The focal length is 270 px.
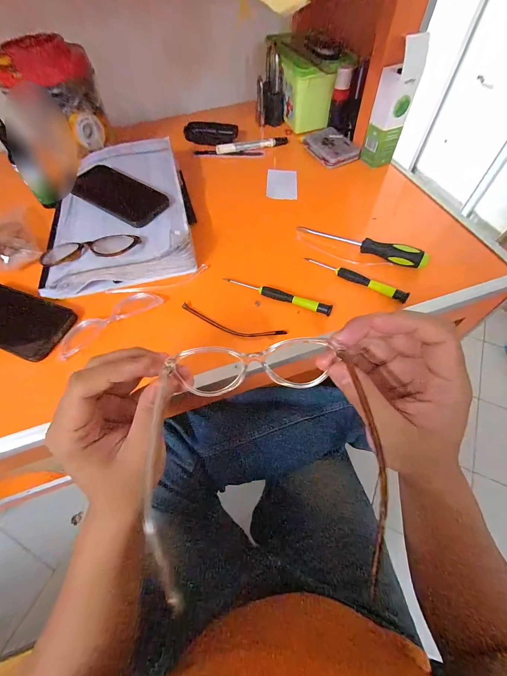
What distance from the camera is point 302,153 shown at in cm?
52.2

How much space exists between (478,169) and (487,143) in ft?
0.34

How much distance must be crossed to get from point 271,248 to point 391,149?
0.30 metres

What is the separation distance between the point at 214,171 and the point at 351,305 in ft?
1.24

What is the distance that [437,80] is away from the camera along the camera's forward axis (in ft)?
4.56

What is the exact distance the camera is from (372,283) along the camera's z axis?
1.155ft

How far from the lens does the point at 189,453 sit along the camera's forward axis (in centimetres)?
45.3

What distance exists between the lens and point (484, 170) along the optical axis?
52.07 inches

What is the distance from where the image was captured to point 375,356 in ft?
0.73

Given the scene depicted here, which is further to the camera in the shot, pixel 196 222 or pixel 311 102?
pixel 311 102

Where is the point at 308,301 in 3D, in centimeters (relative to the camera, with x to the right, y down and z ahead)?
(6.9, -4.6, 34.2)

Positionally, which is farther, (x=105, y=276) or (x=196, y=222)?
(x=196, y=222)

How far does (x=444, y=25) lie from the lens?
4.101ft

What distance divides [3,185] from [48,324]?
439 millimetres

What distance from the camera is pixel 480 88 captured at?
1247 millimetres

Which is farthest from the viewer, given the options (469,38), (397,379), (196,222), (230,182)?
(469,38)

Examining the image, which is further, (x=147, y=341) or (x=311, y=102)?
(x=311, y=102)

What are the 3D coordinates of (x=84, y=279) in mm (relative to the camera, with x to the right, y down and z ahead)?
(-224, -78, 364)

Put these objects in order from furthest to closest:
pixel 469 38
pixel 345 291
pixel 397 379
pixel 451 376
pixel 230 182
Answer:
pixel 469 38 > pixel 230 182 > pixel 345 291 > pixel 397 379 > pixel 451 376

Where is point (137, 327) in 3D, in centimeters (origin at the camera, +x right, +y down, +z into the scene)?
(-14.8, -1.4, 35.0)

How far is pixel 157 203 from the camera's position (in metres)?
0.41

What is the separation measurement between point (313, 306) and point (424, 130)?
73.81 inches

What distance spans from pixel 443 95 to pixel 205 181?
5.498ft
